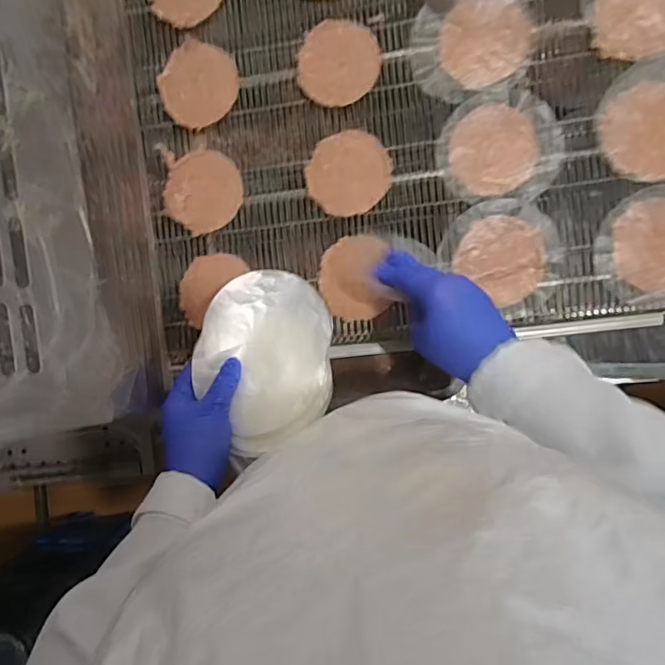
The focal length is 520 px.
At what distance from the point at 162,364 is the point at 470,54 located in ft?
1.487

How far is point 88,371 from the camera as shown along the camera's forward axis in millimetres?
373

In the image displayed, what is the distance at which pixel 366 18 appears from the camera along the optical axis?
23.34 inches

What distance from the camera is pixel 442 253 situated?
1.919ft

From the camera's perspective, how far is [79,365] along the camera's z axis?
366 millimetres

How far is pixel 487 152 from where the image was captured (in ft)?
1.933

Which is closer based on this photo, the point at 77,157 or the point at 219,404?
the point at 77,157

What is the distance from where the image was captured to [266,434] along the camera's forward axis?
47.7 centimetres

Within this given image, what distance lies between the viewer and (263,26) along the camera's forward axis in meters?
0.590

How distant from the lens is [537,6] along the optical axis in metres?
0.592

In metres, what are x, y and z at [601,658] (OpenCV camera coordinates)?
(0.059, 0.074, 0.124)

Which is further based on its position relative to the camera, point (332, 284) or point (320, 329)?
point (332, 284)

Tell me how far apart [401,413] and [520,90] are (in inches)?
16.17

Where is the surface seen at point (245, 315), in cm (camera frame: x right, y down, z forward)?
(-8.8, -1.5, 50.1)

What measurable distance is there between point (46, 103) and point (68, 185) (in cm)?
5.9

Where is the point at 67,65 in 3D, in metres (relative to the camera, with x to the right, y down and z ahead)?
(-0.207, -0.205, 0.391)

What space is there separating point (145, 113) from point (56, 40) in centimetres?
19.6

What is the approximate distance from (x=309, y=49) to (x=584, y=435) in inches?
18.37

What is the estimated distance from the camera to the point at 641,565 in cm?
16.7

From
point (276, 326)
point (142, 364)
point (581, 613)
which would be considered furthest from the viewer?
point (276, 326)

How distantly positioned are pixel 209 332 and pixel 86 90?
8.99 inches

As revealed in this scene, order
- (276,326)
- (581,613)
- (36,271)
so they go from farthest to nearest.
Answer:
(276,326) > (36,271) > (581,613)

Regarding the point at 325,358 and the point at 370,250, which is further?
the point at 370,250
